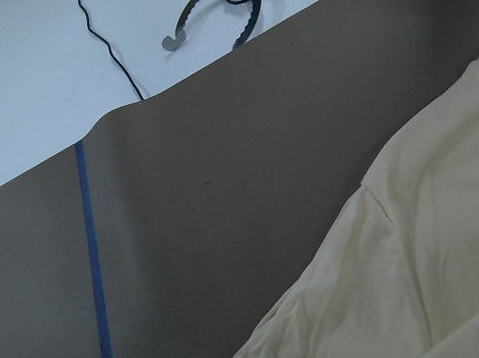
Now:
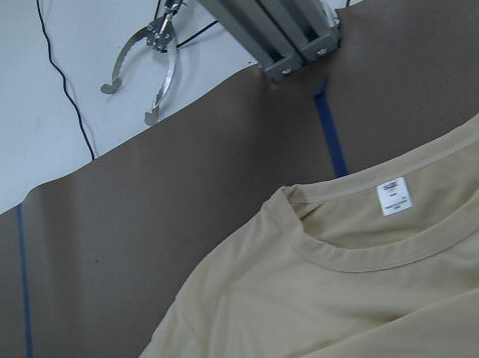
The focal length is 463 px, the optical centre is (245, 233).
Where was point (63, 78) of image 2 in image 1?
[107, 44]
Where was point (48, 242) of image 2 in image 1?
[128, 173]
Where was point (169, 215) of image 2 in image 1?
[320, 108]
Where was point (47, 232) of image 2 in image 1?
[126, 162]
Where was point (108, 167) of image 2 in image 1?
[218, 75]
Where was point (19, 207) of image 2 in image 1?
[79, 144]
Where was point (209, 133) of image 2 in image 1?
[367, 14]
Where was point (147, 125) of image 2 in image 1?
hidden
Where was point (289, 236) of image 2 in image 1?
out of view
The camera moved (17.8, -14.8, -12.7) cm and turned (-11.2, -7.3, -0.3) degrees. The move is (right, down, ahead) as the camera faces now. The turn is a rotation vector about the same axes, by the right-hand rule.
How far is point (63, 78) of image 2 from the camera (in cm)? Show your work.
In image 1: (107, 44)
Lens distortion: small
With the camera's turn undone = (107, 44) rotated by (11.2, 7.3, 0.3) degrees = (160, -65)
Parallax in y = -65 − 78 = -143 px
Pixels from centre = -65 − 233 = -298 px
Depth = (focal length × move down − pixels from centre × move ahead) / parallax = (463 × (-14.8) − (-298) × (-12.7)) / (-143) = (-6852.4 − 3784.6) / (-143) = -10637 / (-143) = 74.4 cm
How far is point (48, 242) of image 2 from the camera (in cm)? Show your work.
In image 1: (128, 173)
Lens distortion: small
With the camera's turn undone = (128, 173) rotated by (11.2, 7.3, 0.3) degrees = (186, 79)
Parallax in y = 79 − 242 = -163 px
Pixels from centre = 79 − 233 = -154 px
Depth = (focal length × move down − pixels from centre × move ahead) / parallax = (463 × (-14.8) − (-154) × (-12.7)) / (-163) = (-6852.4 − 1955.8) / (-163) = -8808.2 / (-163) = 54.0 cm
